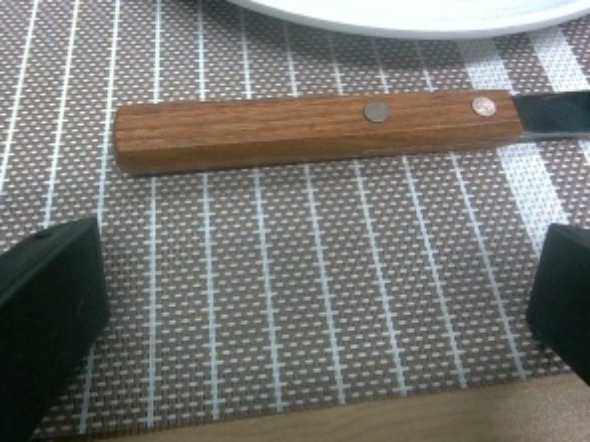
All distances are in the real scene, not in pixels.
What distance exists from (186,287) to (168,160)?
0.030 meters

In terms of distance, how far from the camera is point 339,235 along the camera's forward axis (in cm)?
10.1

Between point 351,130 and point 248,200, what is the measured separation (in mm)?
30

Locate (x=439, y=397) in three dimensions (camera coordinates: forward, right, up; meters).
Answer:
(0.088, 0.029, -0.036)

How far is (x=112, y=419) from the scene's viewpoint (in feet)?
0.270

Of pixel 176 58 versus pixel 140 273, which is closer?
pixel 140 273

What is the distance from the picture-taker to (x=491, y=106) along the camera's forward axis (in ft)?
0.353

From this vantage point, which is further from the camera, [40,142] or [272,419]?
[40,142]

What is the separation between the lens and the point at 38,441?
0.080 metres

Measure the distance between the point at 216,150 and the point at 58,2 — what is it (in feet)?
0.267

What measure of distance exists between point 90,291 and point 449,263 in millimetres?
76

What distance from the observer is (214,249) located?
0.322ft

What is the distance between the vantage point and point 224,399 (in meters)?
0.085

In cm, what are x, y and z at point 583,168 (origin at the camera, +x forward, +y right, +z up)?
(11.3, 7.4, 1.4)

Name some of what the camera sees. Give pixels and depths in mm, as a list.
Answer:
- plate (423,4): 127 mm
- placemat (274,281): 96 mm
- knife (313,130): 101 mm

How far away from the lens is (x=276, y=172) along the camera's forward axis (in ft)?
0.353

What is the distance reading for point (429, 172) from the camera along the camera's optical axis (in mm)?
110

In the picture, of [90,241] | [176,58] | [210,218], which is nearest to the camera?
[90,241]
